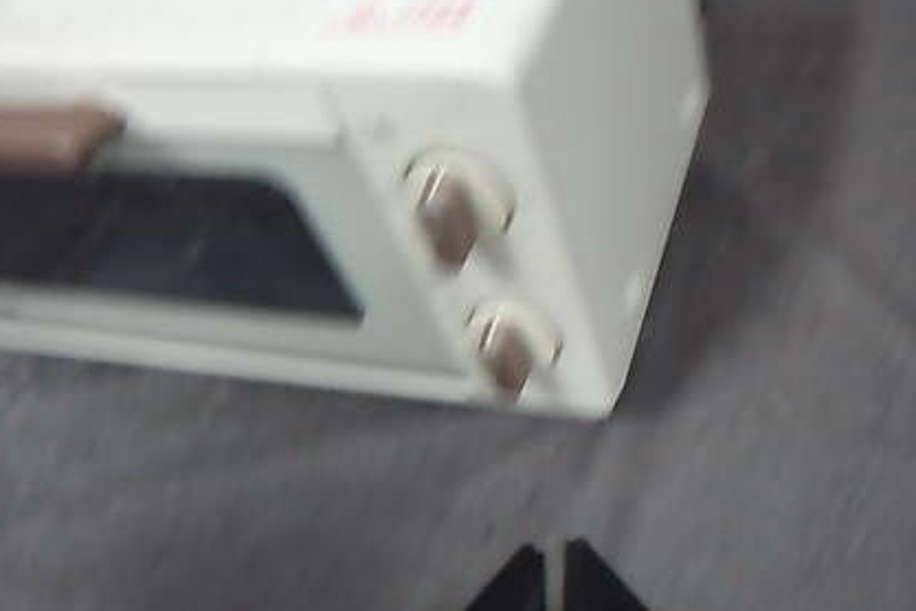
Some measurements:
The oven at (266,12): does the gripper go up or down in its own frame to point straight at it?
up
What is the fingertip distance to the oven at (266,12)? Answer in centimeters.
25.0 centimeters
